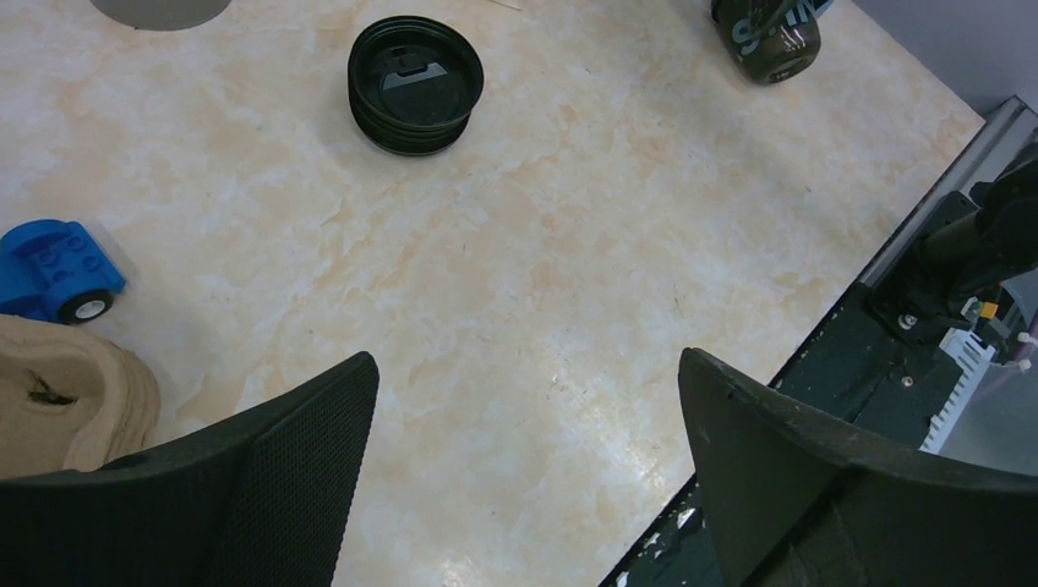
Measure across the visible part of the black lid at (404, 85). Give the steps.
Actual size: about 9.2 cm
Opposite edges: (349, 85), (482, 85)
Size in pixels = 482 - 349 = 133 px
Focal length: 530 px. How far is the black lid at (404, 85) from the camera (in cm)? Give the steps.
Distance from the camera = focal length * actual size / size in pixels = 530 * 9.2 / 133 = 36.7 cm
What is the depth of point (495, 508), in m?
0.334
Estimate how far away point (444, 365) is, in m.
0.360
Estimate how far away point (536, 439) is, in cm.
35.6
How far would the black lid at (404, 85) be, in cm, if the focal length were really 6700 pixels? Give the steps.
Distance from the camera = focal length * actual size / size in pixels = 6700 * 9.2 / 133 = 463.5 cm
